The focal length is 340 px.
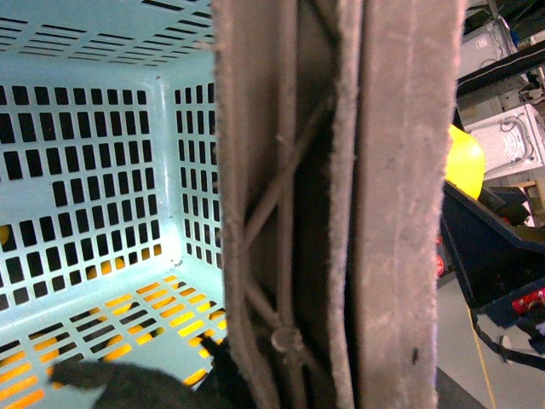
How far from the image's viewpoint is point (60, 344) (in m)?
0.261

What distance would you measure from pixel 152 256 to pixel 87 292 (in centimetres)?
6.7

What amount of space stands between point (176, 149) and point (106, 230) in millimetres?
101

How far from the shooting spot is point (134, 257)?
338 mm

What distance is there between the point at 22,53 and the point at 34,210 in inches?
4.58

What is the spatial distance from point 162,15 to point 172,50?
7.4 cm

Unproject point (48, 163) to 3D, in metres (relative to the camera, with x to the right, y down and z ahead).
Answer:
(-0.179, -0.037, 0.270)

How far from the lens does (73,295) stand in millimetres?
305

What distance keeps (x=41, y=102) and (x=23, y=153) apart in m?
0.041

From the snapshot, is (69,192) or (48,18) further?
(69,192)

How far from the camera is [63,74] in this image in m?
0.257

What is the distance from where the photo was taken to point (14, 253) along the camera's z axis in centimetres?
27.0

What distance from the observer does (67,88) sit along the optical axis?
10.34 inches

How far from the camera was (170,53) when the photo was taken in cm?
25.6

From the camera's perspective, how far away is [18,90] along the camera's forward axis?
0.243 meters

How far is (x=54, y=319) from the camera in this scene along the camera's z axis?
287 mm

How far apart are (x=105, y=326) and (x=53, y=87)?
0.633ft

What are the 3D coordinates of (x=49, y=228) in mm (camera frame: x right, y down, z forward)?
(-187, 17, 283)

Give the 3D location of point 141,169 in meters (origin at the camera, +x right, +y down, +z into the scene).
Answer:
(-0.125, -0.037, 0.325)
